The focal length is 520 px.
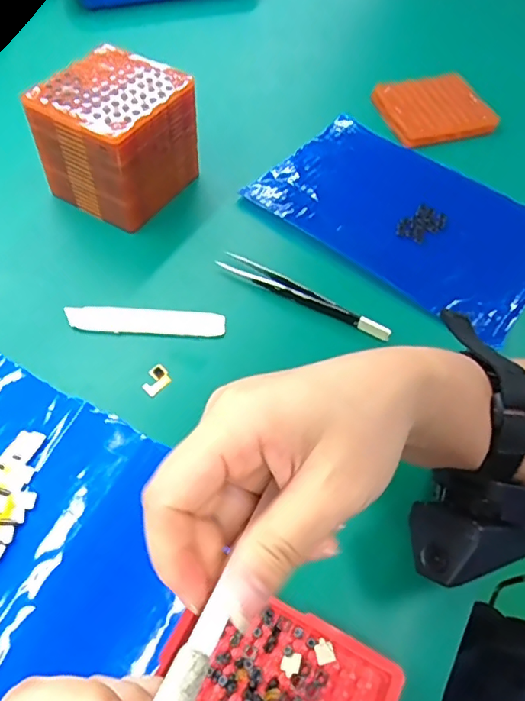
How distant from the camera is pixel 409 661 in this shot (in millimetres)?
245

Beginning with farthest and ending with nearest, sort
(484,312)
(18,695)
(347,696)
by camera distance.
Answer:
(484,312), (347,696), (18,695)

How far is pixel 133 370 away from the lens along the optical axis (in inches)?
12.69

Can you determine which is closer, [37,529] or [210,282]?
[37,529]

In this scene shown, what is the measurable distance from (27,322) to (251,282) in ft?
0.488

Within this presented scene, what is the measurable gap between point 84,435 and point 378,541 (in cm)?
17.3

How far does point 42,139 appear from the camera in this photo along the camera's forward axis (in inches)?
14.28

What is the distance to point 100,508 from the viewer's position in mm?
280

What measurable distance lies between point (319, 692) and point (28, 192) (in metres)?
0.401

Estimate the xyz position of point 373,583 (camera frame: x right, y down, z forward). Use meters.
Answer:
(0.056, 0.118, 0.264)

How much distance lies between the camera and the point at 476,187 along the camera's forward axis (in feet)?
1.395

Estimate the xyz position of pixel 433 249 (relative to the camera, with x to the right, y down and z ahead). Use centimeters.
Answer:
(12.9, -7.6, 39.2)

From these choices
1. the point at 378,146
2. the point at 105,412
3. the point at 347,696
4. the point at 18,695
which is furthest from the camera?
the point at 378,146

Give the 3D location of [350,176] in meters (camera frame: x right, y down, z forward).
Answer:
(0.073, -0.143, 0.430)

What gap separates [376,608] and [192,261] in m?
0.253

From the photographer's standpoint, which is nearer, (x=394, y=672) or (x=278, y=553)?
(x=278, y=553)

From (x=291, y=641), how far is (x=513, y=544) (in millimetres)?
111

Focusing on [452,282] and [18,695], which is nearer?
[18,695]

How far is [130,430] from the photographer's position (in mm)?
301

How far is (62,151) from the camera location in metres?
0.361

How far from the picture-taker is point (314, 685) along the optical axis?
23.4 cm

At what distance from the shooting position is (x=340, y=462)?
0.175 metres

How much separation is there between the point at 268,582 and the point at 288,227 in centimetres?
28.6
